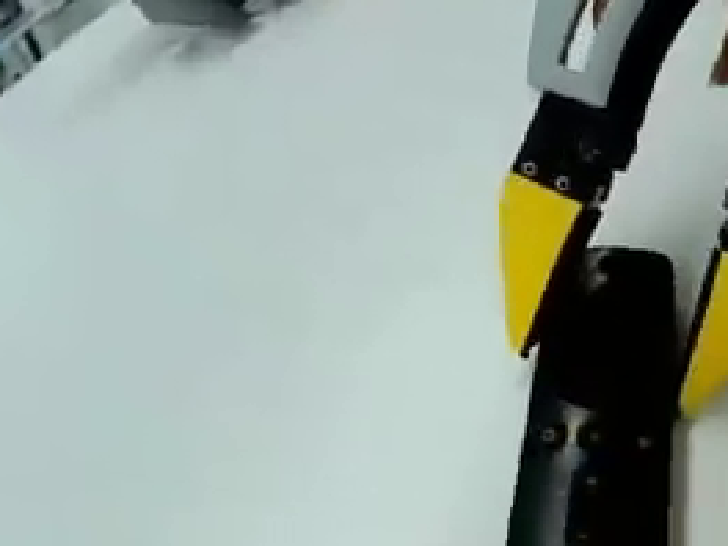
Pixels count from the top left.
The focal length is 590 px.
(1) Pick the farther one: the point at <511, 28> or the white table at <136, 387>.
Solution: Seen from the camera, of the point at <511, 28> and the white table at <136, 387> the further one is the point at <511, 28>.
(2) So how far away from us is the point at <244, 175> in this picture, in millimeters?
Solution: The camera sees the point at <244, 175> at a depth of 297 millimeters.
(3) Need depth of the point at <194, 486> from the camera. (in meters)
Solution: Measured from the camera, the point at <194, 486> is 0.177 meters away.
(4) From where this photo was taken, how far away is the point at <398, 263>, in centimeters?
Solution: The point at <398, 263> has a depth from the camera of 21.4 centimeters.
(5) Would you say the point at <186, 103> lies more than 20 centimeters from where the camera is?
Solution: yes
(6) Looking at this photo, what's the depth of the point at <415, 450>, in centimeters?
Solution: The point at <415, 450> sits 15.9 centimeters from the camera.
